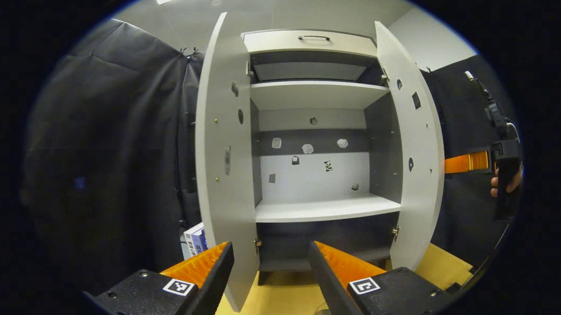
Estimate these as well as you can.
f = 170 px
Give the 3D distance separating point (335, 113) and point (164, 110). (in metres) 0.831
What's the distance from my viewpoint to the cabinet shelves located at (327, 208) (metres)? 0.516
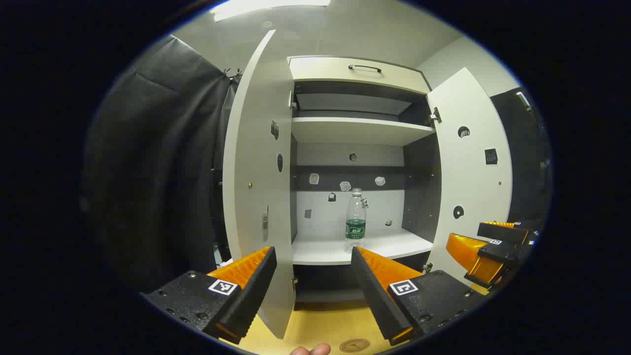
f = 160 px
Give the 3D distance separating point (256, 88) and point (295, 181). (in metres) 0.477
What's the distance from my viewpoint to point (294, 284) (metres)? 0.364
